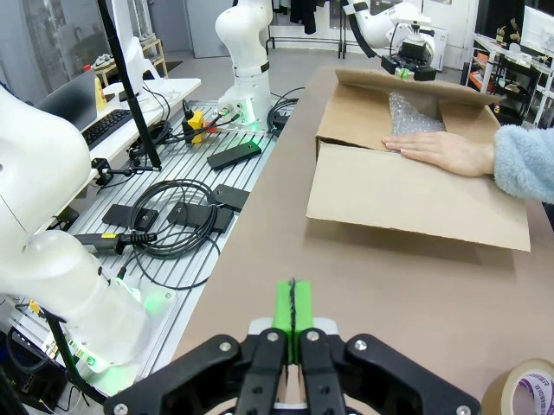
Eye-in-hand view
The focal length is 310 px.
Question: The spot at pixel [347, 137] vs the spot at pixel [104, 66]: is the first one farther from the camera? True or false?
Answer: False.

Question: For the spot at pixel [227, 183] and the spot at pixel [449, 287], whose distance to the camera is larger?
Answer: The spot at pixel [227, 183] is further away.

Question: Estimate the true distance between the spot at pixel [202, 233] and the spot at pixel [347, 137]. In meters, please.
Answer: 0.37 metres or so.

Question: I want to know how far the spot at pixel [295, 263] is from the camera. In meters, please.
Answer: The spot at pixel [295, 263] sits about 0.43 metres away.

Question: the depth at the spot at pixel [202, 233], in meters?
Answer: The spot at pixel [202, 233] sits about 0.66 metres away.

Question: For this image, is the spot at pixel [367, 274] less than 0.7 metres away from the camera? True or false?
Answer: True.

